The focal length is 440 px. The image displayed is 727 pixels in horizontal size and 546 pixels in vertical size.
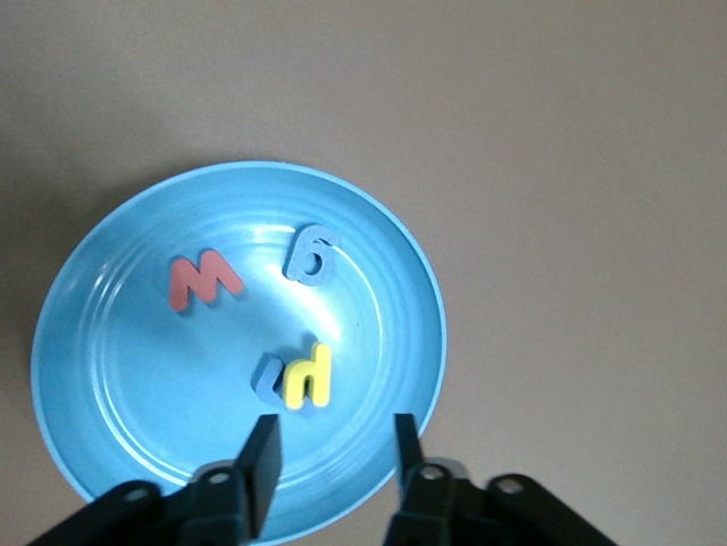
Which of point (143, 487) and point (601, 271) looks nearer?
point (143, 487)

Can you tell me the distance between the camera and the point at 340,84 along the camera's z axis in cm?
23.1

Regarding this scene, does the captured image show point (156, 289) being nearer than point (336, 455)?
Yes

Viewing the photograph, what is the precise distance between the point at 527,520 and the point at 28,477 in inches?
9.05

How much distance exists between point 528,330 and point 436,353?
0.281 ft

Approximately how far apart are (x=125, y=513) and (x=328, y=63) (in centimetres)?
21.1

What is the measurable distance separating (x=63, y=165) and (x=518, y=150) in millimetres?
246

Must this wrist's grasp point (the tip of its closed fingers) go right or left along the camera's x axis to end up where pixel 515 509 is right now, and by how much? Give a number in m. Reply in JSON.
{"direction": "right", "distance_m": 0.045}

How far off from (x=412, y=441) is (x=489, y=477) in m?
0.203

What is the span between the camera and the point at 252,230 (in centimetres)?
22.2

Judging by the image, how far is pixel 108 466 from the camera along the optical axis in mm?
205

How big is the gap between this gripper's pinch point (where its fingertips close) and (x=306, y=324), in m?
0.086

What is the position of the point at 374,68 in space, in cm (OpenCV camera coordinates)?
(0.4, -11.1, 23.5)

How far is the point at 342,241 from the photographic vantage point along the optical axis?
0.239 metres

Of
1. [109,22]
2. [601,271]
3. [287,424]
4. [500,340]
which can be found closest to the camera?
[109,22]

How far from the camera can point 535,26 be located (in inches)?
10.41

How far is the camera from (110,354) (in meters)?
0.205

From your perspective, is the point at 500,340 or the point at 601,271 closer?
the point at 500,340

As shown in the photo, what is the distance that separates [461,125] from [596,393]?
22.3cm

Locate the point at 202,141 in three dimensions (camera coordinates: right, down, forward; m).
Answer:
(-0.079, -0.064, 0.212)

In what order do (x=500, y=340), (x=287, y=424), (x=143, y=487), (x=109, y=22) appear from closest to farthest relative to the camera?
(x=143, y=487), (x=109, y=22), (x=287, y=424), (x=500, y=340)

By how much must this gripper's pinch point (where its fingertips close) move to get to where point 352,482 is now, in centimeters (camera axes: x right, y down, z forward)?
(0.3, 5.8, 8.4)

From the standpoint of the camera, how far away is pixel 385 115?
0.241m

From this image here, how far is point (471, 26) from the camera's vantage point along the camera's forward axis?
9.87 inches

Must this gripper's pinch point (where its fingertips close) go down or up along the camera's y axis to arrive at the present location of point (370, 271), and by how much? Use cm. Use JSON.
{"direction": "up", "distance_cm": 6.2}

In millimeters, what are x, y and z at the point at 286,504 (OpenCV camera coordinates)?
(-44, 126, 240)

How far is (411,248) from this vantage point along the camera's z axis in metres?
0.233
